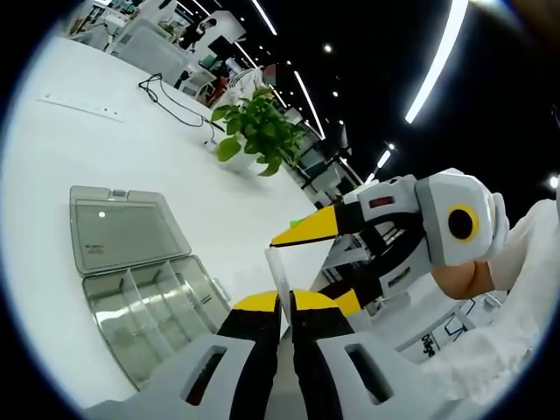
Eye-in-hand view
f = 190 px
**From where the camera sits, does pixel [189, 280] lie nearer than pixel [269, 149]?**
yep

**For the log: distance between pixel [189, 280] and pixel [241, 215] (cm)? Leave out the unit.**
29

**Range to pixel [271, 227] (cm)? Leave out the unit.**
62

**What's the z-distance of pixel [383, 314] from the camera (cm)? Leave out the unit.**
176

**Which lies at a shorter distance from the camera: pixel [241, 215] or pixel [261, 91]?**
pixel [241, 215]

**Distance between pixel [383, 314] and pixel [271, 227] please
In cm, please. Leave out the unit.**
211

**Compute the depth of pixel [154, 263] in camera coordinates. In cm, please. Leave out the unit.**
16

